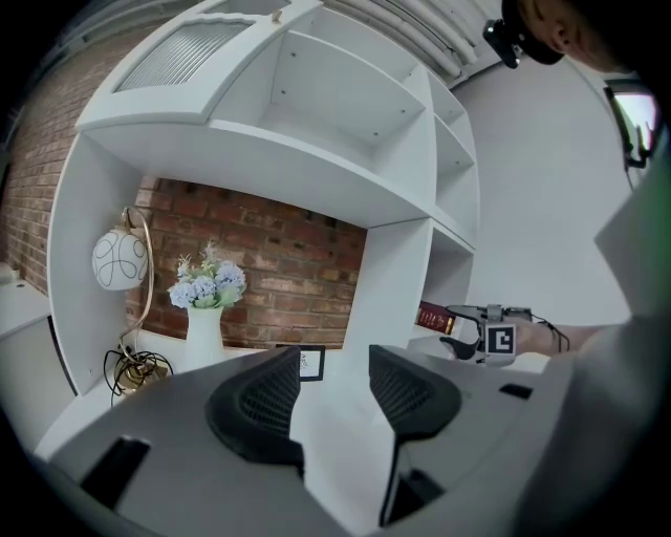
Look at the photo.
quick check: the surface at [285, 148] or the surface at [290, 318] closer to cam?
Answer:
the surface at [285, 148]
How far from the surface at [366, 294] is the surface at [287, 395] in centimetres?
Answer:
39.2 centimetres
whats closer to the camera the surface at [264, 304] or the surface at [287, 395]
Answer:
the surface at [287, 395]
